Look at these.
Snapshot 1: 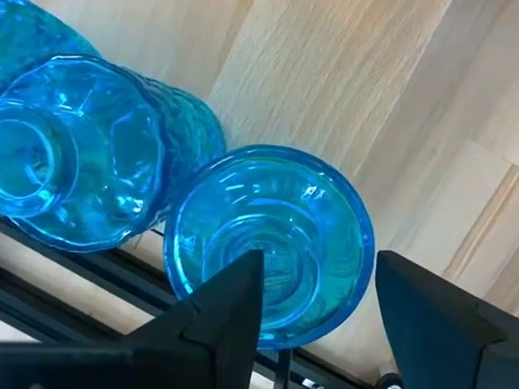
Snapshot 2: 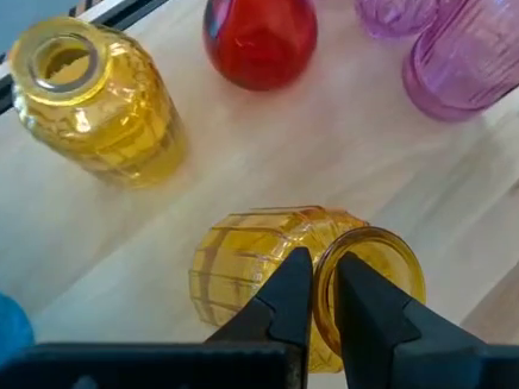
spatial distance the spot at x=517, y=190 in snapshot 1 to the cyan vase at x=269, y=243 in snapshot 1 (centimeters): 19.1
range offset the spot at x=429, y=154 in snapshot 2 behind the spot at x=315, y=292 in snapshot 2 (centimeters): 15.2
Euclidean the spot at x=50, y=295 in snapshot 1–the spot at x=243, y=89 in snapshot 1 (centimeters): 19.0
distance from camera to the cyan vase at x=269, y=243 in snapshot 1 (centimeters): 11.4
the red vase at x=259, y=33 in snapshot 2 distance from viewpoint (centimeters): 20.3
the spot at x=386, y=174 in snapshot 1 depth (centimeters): 23.3
